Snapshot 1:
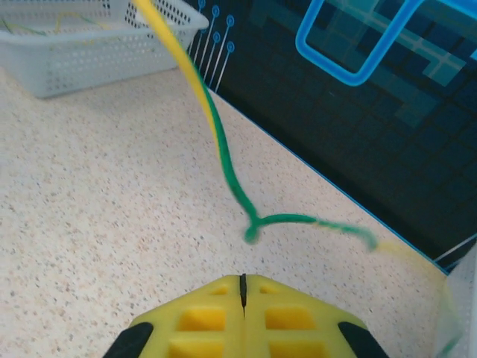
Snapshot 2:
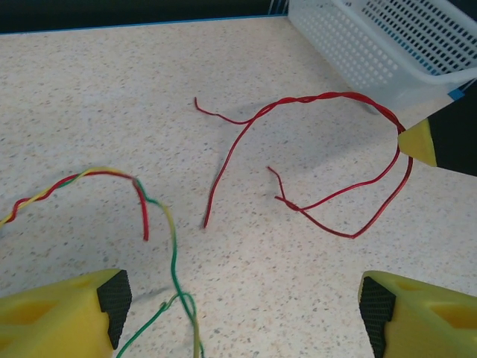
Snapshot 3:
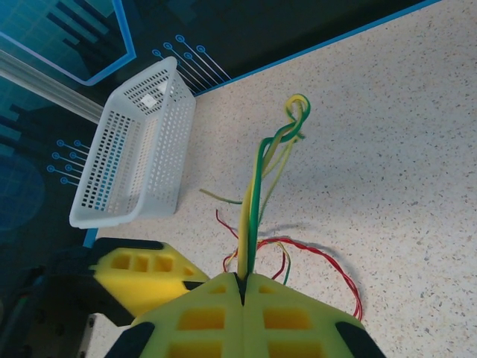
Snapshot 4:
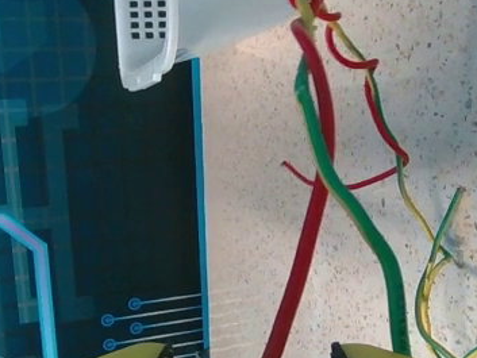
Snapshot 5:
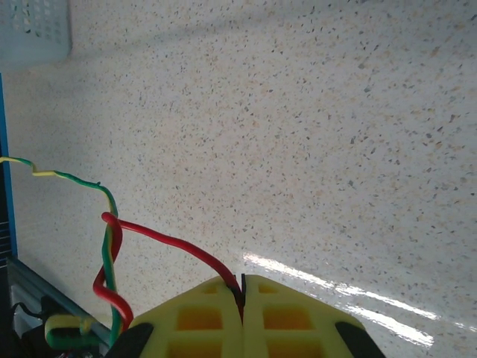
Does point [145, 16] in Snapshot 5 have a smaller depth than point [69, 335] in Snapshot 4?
Yes
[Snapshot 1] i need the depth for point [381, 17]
Around 38 cm
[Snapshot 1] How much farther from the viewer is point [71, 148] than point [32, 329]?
Around 14 cm
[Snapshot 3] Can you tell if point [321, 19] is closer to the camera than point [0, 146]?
Yes
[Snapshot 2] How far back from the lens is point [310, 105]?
Around 44 cm
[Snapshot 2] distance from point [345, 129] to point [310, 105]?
Around 6 cm
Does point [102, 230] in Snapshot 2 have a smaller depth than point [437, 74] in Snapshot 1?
Yes
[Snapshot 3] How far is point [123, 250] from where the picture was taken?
Around 17 cm
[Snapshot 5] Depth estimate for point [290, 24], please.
Around 23 cm
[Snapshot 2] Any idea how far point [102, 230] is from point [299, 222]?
Around 20 cm
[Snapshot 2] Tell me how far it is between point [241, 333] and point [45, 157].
Around 26 cm
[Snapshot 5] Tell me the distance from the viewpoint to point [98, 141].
Around 41 cm
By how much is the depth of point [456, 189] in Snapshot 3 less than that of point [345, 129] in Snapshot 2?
13 cm
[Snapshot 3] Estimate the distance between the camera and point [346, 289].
Around 34 cm
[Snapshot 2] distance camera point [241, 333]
Around 25 cm
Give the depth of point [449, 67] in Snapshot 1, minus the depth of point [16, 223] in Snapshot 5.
-28 cm
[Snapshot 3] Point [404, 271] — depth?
Around 31 cm
